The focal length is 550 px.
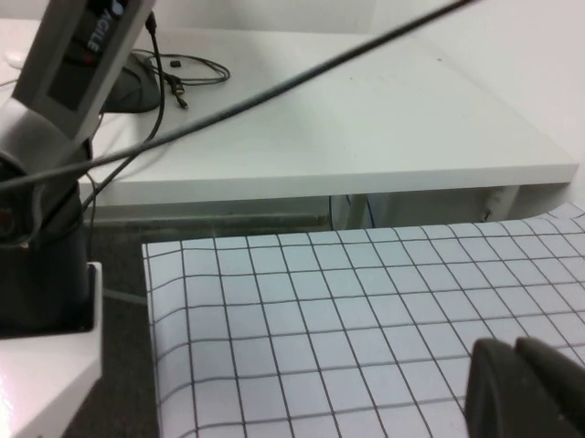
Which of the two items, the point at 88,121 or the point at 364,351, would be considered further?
the point at 364,351

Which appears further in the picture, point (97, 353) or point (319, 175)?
point (319, 175)

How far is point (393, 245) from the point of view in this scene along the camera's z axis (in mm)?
700

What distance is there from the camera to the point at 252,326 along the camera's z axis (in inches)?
22.20

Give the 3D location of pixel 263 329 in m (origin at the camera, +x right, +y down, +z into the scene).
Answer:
(-0.022, 0.107, 0.561)

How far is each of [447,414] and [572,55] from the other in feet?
2.13

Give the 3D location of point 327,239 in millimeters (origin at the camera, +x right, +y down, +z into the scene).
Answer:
(53, 18, 692)

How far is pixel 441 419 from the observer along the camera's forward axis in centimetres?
50.5

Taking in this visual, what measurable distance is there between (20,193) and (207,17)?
106.7 centimetres

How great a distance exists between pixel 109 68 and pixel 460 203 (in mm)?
821

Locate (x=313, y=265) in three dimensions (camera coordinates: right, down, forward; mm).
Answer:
(33, 47, 650)

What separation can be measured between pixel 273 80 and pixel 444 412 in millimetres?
678

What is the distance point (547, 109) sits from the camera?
94.2 centimetres

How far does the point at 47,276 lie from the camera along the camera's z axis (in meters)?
0.42

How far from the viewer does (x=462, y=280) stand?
0.66m

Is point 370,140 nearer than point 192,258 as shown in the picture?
No

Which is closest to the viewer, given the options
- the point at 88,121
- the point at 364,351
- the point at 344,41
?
the point at 88,121

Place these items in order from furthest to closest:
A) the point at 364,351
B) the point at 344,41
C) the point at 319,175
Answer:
the point at 344,41 → the point at 319,175 → the point at 364,351

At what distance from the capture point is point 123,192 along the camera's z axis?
27.54 inches

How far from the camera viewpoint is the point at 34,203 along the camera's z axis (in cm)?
36.3

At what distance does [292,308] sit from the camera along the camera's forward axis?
1.932 feet

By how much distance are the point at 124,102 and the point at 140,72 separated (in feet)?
0.24

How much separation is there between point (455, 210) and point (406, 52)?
0.38m
